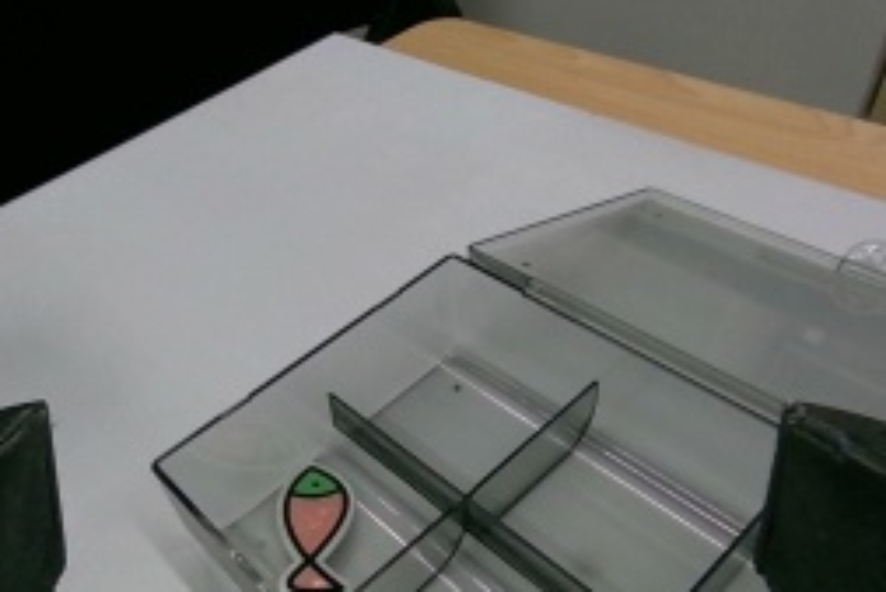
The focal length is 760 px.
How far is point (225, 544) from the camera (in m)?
0.19
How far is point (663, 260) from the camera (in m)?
0.30
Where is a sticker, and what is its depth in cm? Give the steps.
Location: (316, 502)
Edge pixels: (281, 535), (344, 535)
Apparent size = 344 - 281 = 63 px
True size ≈ 1.9 cm
Depth = focal length × true size / apparent size = 760 × 1.9 / 63 = 22.9 cm
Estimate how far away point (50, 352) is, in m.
0.33
